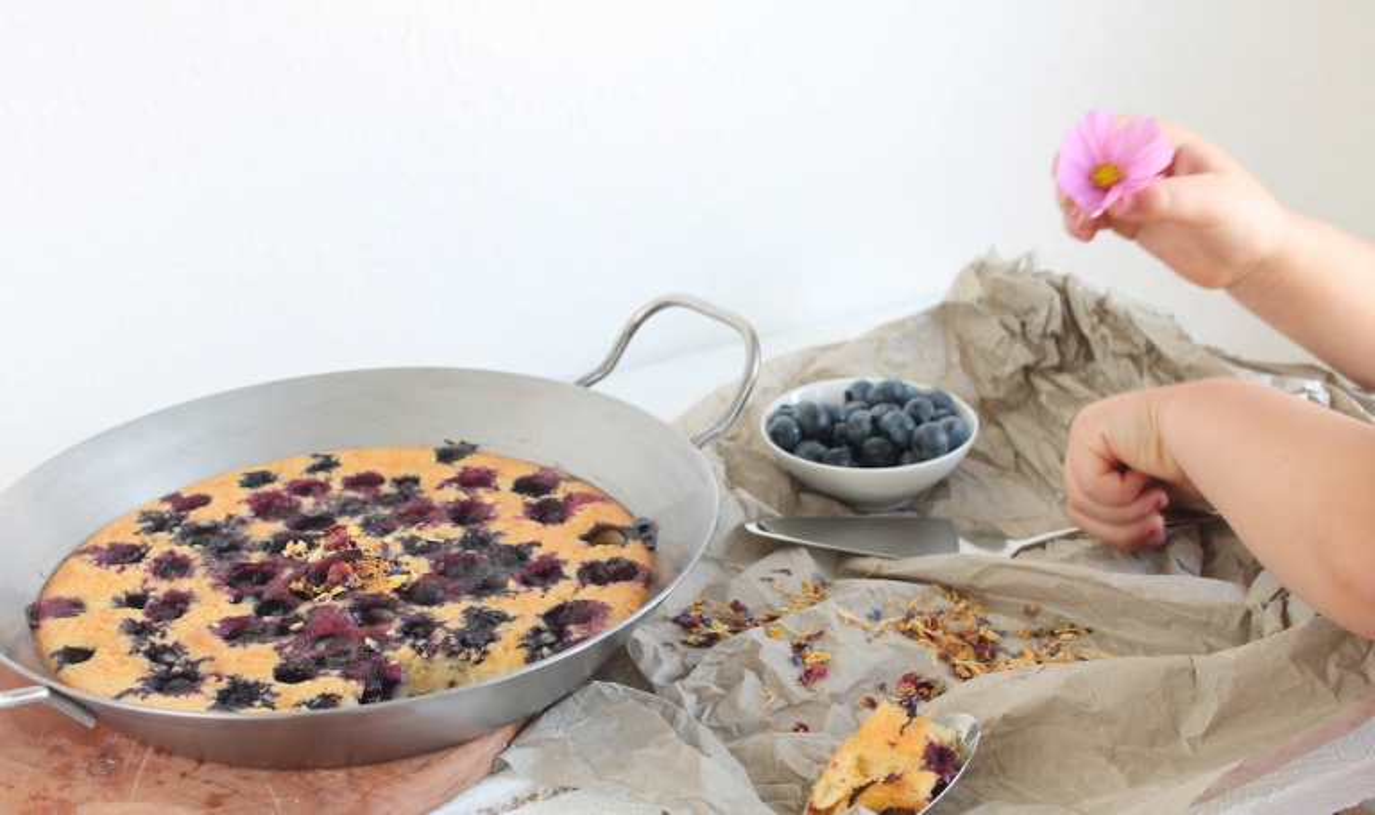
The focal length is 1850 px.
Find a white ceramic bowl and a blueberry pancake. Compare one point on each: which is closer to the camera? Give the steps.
White ceramic bowl: pixel (865, 479), depth ~ 89.4 cm
Blueberry pancake: pixel (341, 583), depth ~ 76.4 cm
Comparison: 76.4 < 89.4
Answer: blueberry pancake
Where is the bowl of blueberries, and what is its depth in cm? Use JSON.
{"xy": [869, 437], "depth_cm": 91.6}
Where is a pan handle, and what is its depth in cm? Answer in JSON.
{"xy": [706, 312], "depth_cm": 84.9}
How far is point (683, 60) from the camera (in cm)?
103.1
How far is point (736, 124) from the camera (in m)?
1.07
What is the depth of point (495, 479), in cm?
86.1
